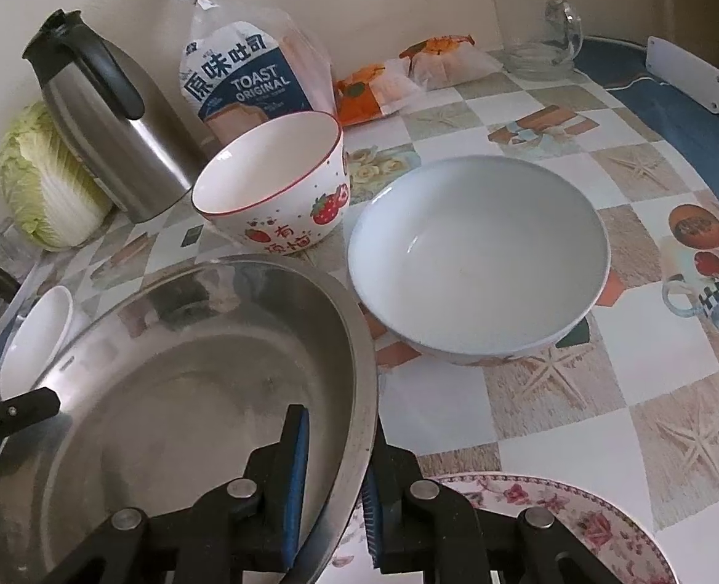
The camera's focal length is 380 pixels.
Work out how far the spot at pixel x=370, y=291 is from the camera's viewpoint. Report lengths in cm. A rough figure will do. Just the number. 16
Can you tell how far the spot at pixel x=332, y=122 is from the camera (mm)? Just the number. 239
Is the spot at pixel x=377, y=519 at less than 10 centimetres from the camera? yes
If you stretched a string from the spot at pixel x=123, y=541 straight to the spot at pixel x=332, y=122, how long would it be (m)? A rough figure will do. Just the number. 0.25
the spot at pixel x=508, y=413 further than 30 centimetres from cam no
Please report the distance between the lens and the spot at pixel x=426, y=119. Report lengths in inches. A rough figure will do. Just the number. 13
